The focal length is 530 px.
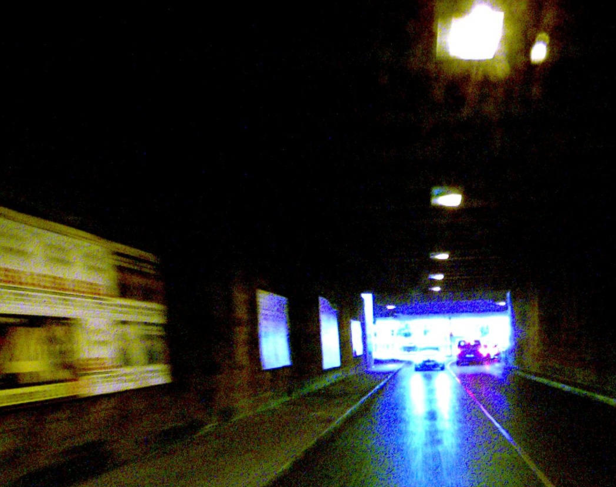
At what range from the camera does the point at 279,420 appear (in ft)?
35.7

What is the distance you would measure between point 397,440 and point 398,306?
30829 millimetres

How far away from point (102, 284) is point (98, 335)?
0.62 metres

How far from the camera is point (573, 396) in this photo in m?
13.3

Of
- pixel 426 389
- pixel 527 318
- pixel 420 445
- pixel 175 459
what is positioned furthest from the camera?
pixel 527 318

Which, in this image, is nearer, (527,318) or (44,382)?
(44,382)

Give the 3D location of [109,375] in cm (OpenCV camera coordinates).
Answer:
(-225, 155, 663)

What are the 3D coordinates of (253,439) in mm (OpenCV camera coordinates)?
(-915, 3228, 8828)

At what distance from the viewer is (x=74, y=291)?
6358 mm

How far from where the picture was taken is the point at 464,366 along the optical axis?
31.5 m

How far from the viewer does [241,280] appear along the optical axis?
11582 mm

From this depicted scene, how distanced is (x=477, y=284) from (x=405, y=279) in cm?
479

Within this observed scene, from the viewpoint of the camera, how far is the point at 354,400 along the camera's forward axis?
46.5 feet

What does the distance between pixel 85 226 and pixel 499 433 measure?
6.91 metres

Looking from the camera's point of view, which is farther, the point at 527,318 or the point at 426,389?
the point at 527,318

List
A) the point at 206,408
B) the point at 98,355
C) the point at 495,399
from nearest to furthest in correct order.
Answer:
the point at 98,355 < the point at 206,408 < the point at 495,399

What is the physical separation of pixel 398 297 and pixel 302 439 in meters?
30.1

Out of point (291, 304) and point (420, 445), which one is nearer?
point (420, 445)

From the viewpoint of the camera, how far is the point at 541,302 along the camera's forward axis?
21996 mm

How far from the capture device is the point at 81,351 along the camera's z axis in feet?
20.6

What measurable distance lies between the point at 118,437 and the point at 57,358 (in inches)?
53.7

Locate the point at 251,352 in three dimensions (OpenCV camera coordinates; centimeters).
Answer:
(-116, 229, 1161)

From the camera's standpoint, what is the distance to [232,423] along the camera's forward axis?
999 cm
